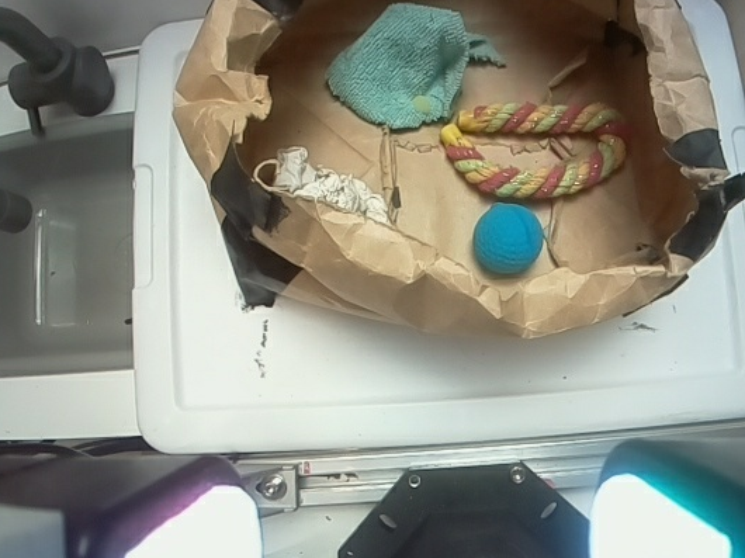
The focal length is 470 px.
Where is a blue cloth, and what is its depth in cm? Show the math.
Position in the image: (399, 68)
Edge pixels: (360, 117), (462, 18)
Apparent size = sqrt((462 - 360)^2 + (117 - 18)^2) = 142 px
Physical size ≈ 8.2 cm
Distance = focal length * physical size / apparent size = 470 * 8.2 / 142 = 27.1 cm
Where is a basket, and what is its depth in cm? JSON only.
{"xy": [402, 266], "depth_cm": 18.2}
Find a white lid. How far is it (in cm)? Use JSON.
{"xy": [458, 375], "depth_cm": 28.1}
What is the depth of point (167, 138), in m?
0.292
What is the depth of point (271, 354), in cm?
28.3
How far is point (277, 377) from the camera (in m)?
0.282
